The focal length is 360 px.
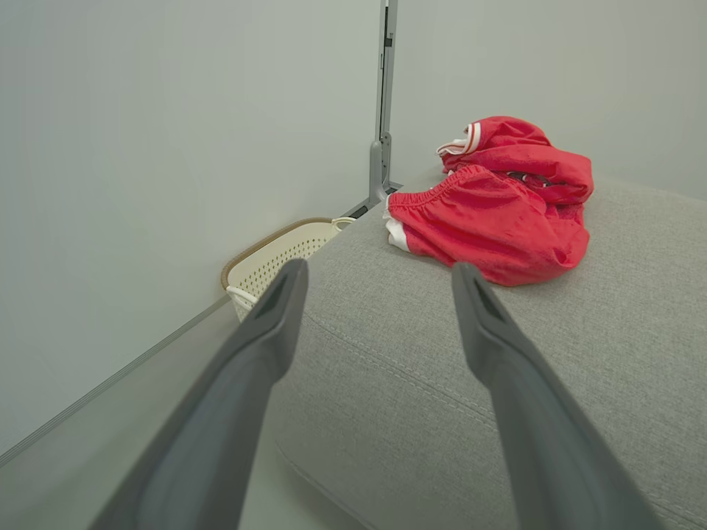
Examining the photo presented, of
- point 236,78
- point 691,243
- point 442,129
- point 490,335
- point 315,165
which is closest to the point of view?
point 490,335

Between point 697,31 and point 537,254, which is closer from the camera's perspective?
point 537,254

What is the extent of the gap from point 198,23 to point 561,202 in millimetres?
532

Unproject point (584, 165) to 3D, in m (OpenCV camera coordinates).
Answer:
(0.261, -0.112, 0.388)

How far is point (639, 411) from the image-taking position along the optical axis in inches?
9.02

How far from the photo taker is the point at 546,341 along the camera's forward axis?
270mm

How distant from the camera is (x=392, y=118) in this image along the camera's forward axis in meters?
1.074

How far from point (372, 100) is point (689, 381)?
88.8cm

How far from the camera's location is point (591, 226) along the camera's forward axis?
1.256 feet

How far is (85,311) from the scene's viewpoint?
1.659ft

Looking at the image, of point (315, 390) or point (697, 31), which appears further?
point (697, 31)

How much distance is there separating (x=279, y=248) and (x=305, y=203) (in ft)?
0.463

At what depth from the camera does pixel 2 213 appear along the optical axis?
391 mm

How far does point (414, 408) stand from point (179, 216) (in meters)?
0.481

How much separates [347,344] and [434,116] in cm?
88.2

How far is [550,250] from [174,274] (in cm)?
56.1

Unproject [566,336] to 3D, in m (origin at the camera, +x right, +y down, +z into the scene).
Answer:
(0.165, 0.055, 0.272)

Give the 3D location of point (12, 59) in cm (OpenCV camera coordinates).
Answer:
(-34.3, -20.6, 34.9)

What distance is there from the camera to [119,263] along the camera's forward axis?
0.524m

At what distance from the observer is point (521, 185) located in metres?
0.405

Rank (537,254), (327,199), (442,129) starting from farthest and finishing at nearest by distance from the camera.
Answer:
(442,129) > (327,199) > (537,254)

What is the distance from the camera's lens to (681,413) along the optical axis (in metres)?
0.224
